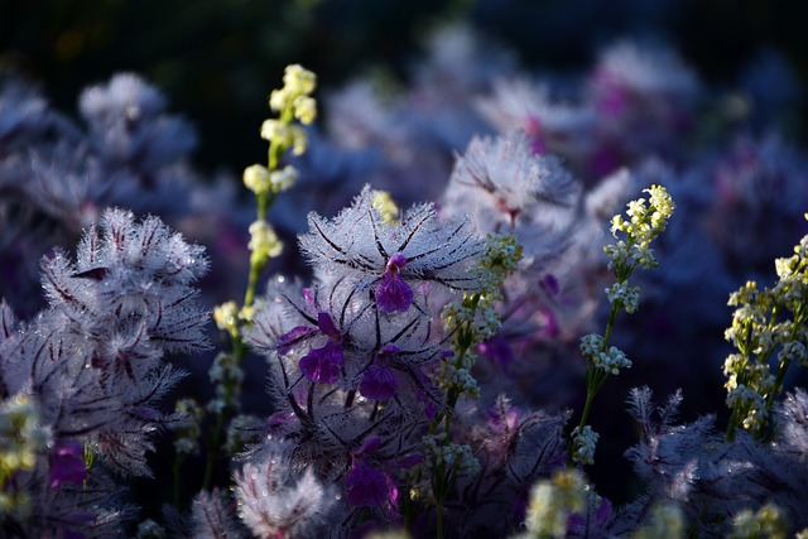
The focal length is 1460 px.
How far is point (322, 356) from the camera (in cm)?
29.0
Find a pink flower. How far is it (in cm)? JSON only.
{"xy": [394, 287], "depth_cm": 29.0}
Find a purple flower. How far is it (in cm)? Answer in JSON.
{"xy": [325, 355], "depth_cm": 29.0}
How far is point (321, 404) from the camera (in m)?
0.302
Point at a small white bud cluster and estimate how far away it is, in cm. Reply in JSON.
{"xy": [269, 178], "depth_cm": 32.7}
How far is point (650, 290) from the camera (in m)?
0.423
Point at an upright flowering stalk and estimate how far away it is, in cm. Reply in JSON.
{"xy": [261, 231], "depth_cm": 32.2}
